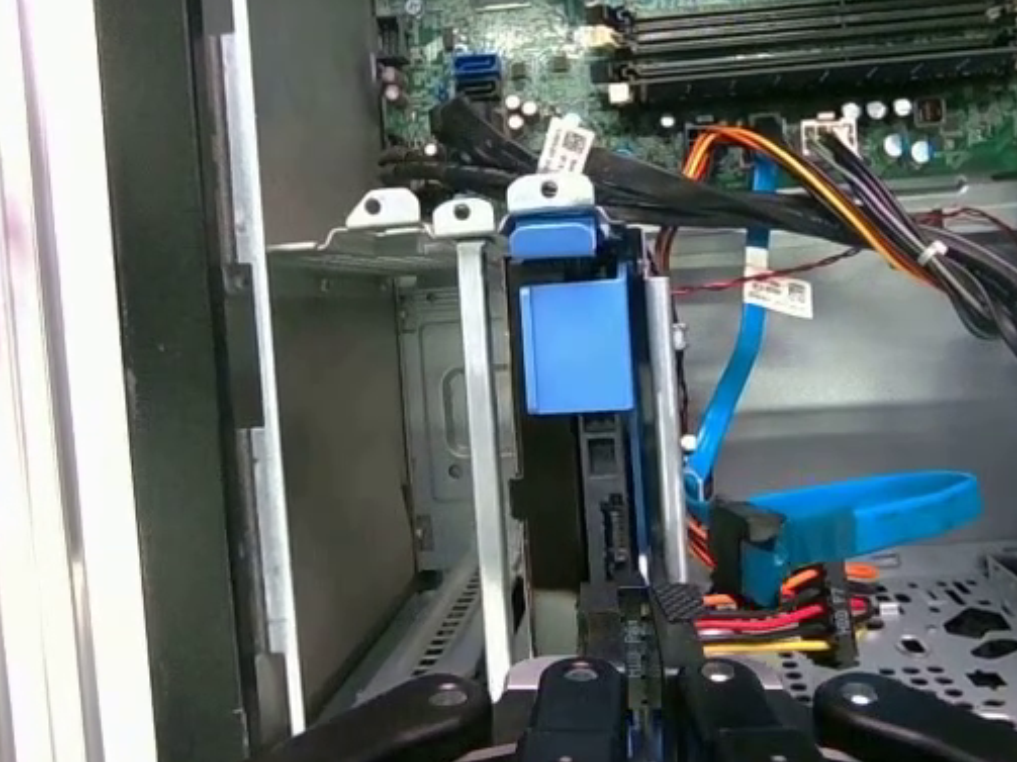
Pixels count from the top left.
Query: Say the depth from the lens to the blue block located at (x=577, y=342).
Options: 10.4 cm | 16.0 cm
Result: 16.0 cm
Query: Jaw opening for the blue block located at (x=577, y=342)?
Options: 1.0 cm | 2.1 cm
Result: 2.1 cm
